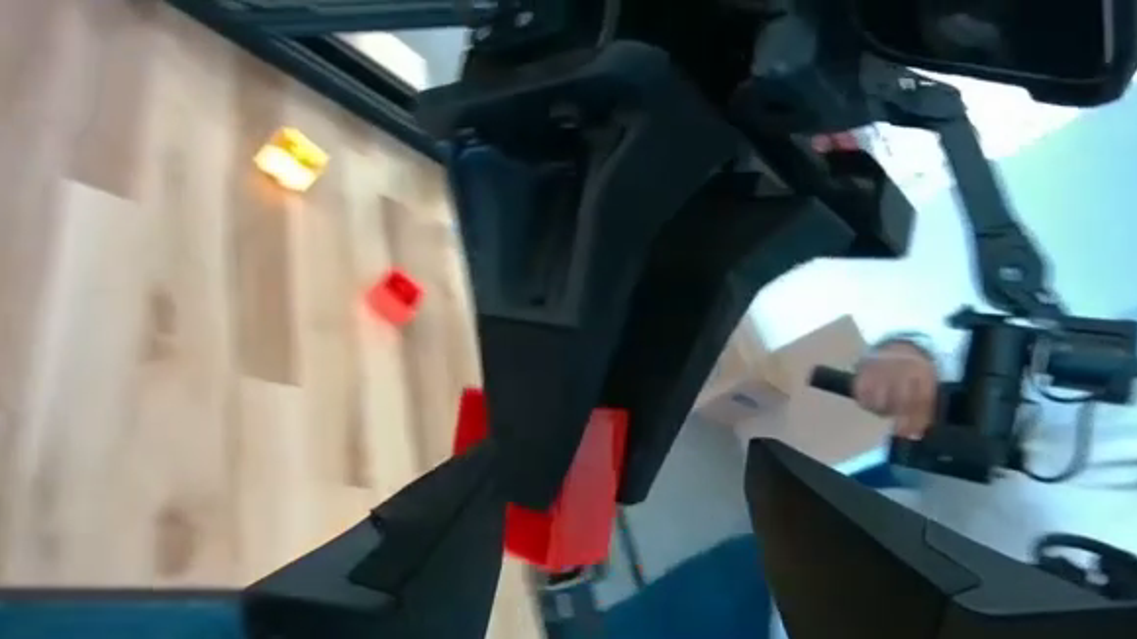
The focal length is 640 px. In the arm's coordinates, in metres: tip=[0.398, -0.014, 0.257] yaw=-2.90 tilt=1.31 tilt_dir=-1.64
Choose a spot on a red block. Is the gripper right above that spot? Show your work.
Red block: pixel (571, 496)
Spot straight below the gripper: (565, 508)
Offset right in the picture ~ 0.001 m
Offset up in the picture ~ 0.003 m
Picture right, in the arm's axes = (cos(yaw), sin(yaw)) = (cos(-2.90), sin(-2.90)) = (-0.971, -0.239)
Picture up, in the arm's axes = (-sin(yaw), cos(yaw)) = (0.239, -0.971)
Move = offset right * picture right + offset up * picture up = 0.001 * (-0.971, -0.239) + 0.003 * (0.239, -0.971) = (0.000, -0.003) m
Goal = tip + move = (0.398, -0.014) + (0.000, -0.003) = (0.398, -0.017) m
Distance to move = sqrt(0.000**2 + (-0.003)**2) = 0.003 m
Lined up (within 0.02 m)? 0.003 < 0.02, so yes
